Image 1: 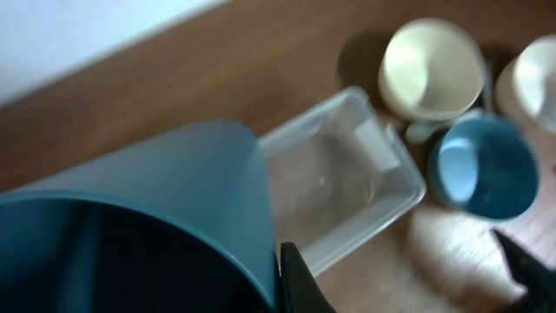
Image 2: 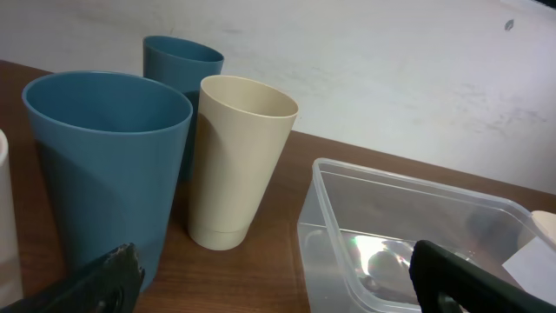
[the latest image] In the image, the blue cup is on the left.
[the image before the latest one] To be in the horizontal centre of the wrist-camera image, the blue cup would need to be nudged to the left.
